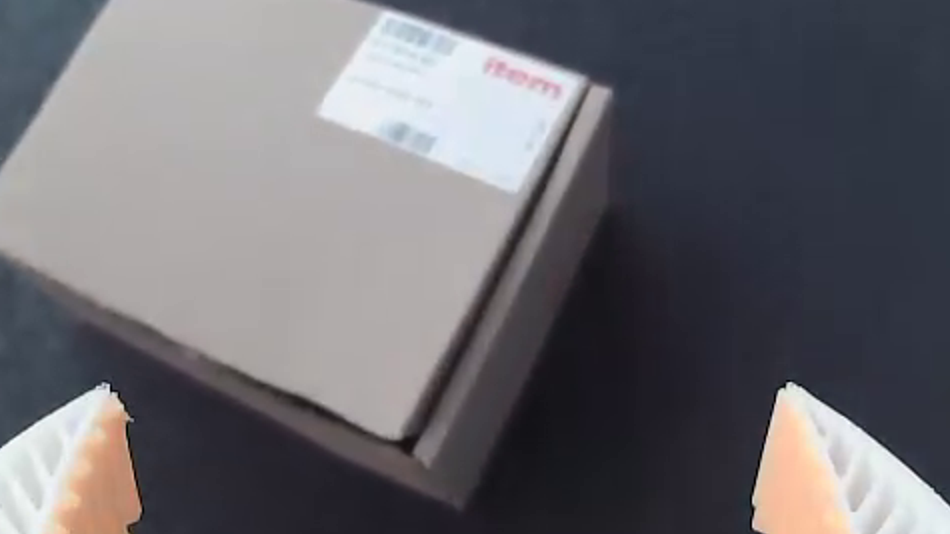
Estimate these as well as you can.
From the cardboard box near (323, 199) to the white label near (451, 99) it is 5.0 cm.
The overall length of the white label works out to 6.7 cm.
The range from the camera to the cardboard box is 32.0 cm.
